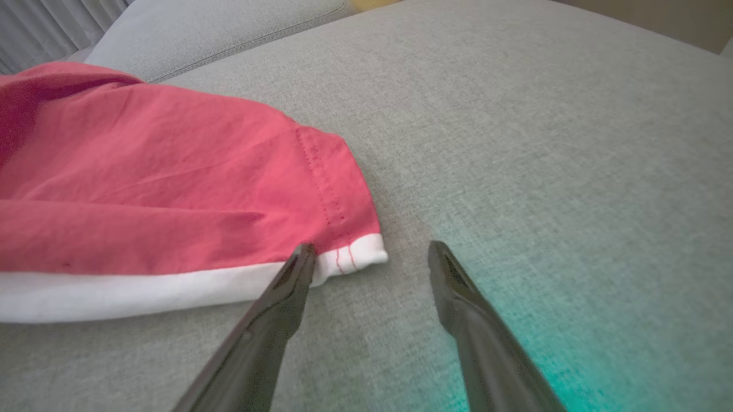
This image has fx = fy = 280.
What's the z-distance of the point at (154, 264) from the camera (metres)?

Roughly 0.103 m

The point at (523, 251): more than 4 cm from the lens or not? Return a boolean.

True

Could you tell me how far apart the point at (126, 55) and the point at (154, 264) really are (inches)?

Roughly 21.6 in

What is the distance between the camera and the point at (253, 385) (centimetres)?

Roughly 6.2 cm

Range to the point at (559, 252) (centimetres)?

Roughly 9.7 cm

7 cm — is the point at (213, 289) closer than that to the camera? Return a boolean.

False

